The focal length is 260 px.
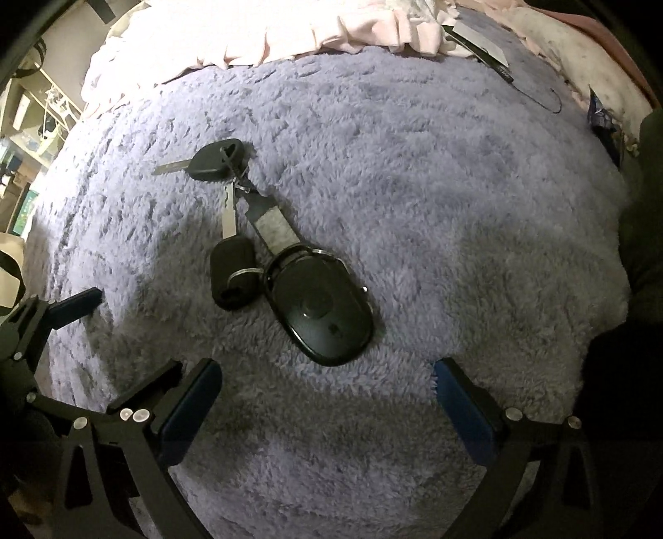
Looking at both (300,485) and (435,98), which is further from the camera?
(435,98)

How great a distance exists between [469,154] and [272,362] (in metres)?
0.151

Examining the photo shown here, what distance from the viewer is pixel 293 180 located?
0.409 ft

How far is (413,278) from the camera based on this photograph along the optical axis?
0.344 feet

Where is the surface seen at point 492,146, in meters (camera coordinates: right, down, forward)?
(0.100, -0.086, 0.114)

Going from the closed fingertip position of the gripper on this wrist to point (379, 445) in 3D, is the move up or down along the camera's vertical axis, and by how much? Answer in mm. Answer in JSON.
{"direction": "down", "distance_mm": 29}

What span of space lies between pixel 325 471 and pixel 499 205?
0.501 ft

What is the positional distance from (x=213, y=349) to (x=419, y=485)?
4.50 inches

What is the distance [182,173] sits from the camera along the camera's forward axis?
140 millimetres

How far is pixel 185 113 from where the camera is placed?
163 mm

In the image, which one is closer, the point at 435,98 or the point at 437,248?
the point at 437,248

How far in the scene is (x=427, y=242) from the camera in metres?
0.107

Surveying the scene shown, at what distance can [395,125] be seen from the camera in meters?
0.125

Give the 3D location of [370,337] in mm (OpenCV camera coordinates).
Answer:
(17, 20, 100)

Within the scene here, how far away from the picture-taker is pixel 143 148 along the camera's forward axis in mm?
161

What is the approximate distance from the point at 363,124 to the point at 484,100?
0.336 feet

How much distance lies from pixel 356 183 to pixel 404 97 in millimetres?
85

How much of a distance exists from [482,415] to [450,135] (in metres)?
0.144

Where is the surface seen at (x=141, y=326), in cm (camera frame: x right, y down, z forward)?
(-10.8, 2.2, 11.8)

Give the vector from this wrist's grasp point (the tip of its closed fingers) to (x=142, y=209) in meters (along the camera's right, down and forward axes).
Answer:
(-0.132, -0.092, 0.009)

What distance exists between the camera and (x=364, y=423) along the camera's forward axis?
3.68 inches

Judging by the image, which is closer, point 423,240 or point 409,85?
point 423,240

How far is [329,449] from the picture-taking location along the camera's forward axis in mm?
92

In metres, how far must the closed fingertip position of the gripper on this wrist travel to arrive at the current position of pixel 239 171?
0.118

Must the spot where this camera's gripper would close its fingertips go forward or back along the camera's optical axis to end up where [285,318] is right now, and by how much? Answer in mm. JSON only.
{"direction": "back", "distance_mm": 23}
